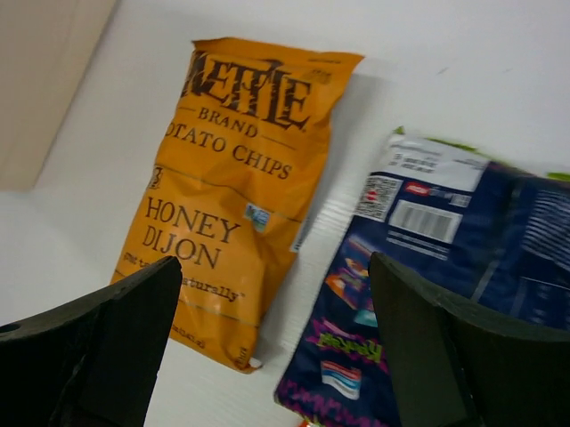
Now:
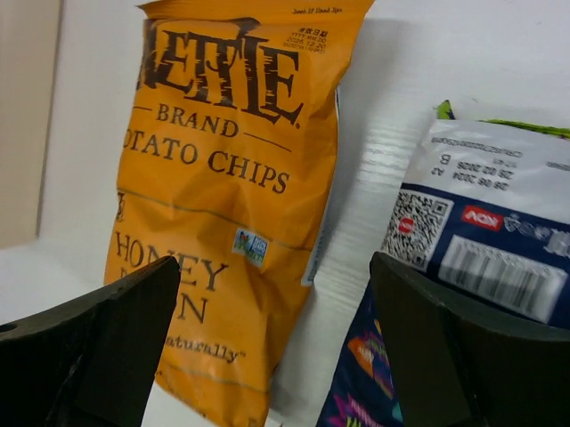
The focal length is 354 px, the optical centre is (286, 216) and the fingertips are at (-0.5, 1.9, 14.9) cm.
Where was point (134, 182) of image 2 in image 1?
[172, 161]
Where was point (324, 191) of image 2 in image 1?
[316, 178]
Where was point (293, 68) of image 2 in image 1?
[306, 93]
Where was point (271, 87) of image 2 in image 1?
[287, 105]
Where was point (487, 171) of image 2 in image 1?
[422, 163]
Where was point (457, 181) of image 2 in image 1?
[404, 168]
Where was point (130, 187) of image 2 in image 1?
[168, 164]
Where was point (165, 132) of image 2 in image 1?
[202, 127]
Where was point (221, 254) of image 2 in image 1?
[236, 217]
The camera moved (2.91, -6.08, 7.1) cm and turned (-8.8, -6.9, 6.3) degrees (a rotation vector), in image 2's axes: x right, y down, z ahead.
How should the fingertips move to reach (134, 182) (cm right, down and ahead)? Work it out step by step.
Same point in image 1: (172, 161)
Lens distortion: small
Corrected for the turn = (172, 161) rotated by (8.8, 6.9, -6.3) degrees = (206, 117)
Disparity in x = 206 - 134 = 72 px
Pixels from centre = 206 - 286 = -80 px
Depth = (focal length * move right - pixels from centre * move ahead) / disparity = (354 * 2.91 - (-80) * 7.1) / 72 = (1030.14 - (-568)) / 72 = 1598.14 / 72 = 22.2 cm
Right of the camera = (x - centre x) * depth / focal length = (134 - 286) * 22.2 / 354 = -9.5 cm
Down from the camera = (y - centre y) * depth / focal length = (182 - 216) * 22.2 / 354 = -2.1 cm
Offset = (right, down, depth) - fingertips = (-9.5, -2.1, 22.2) - (-0.5, 1.9, 14.9) = (-9.0, -4.0, 7.3) cm
Between the fingers? no
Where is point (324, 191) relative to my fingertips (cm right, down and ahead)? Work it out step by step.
Same point in image 1: (316, 178)
Lens distortion: small
Corrected for the turn = (316, 178) rotated by (8.8, 6.9, -6.3) degrees = (353, 115)
Disparity in y = 115 - 191 = -76 px
Pixels from centre = 115 - 216 = -101 px
Depth = (focal length * move down - pixels from centre * move ahead) / disparity = (354 * (-6.08) - (-101) * 7.1) / (-76) = (-2152.32 - (-717.1)) / (-76) = -1435.22 / (-76) = 18.9 cm
Right of the camera = (x - centre x) * depth / focal length = (324 - 286) * 18.9 / 354 = 2.0 cm
Down from the camera = (y - centre y) * depth / focal length = (191 - 216) * 18.9 / 354 = -1.3 cm
Offset = (right, down, depth) - fingertips = (2.0, -1.3, 18.9) - (-0.5, 1.9, 14.9) = (2.5, -3.2, 4.0) cm
Between the fingers? no
